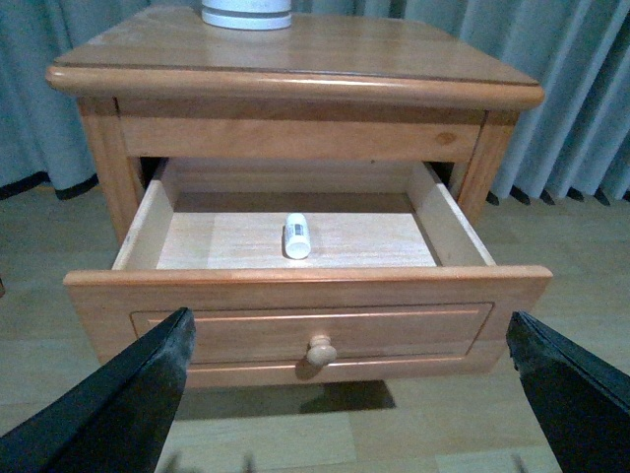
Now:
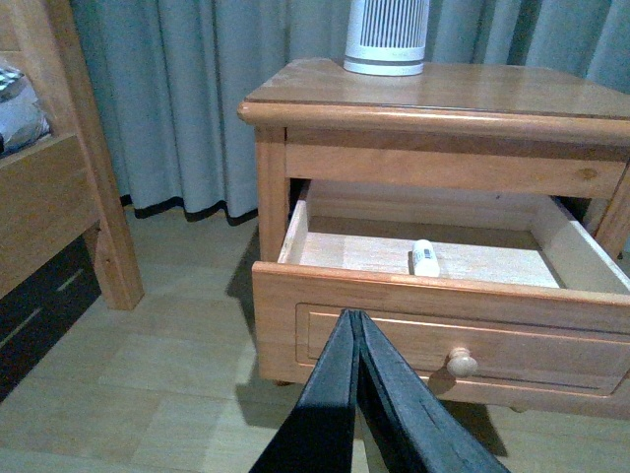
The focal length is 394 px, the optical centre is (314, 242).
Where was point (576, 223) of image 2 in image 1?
[441, 186]
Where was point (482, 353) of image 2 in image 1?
[343, 337]
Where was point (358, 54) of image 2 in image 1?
[216, 4]
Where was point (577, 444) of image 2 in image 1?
[456, 386]
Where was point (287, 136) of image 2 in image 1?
[120, 108]
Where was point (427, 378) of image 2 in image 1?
[294, 367]
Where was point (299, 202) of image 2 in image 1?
[152, 183]
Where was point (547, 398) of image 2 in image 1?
[411, 368]
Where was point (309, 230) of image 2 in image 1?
[175, 210]
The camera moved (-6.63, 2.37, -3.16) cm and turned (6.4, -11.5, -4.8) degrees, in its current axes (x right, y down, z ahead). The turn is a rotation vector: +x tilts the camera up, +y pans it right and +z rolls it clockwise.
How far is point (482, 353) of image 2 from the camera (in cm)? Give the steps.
In image 1: (343, 337)
Lens distortion: small
Without the rotation = (343, 337) rotated by (-6.4, 11.5, 4.8) degrees = (417, 395)
Shift in x = 417 - 482 = -65 px
Pixels from centre = 417 - 314 = 103 px
Depth = (focal length * move right - pixels from centre * move ahead) / shift = (394 * (-6.63) - 103 * (-3.16)) / (-65) = (-2612.22 - (-325.48)) / (-65) = -2286.74 / (-65) = 35.2 cm
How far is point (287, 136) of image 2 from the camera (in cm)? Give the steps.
In image 1: (120, 108)
Lens distortion: small
Without the rotation = (120, 108) rotated by (-6.4, 11.5, 4.8) degrees = (223, 152)
Shift in x = 223 - 287 = -64 px
Pixels from centre = 223 - 314 = -91 px
Depth = (focal length * move right - pixels from centre * move ahead) / shift = (394 * (-6.63) - (-91) * (-3.16)) / (-64) = (-2612.22 - 287.56) / (-64) = -2899.78 / (-64) = 45.3 cm
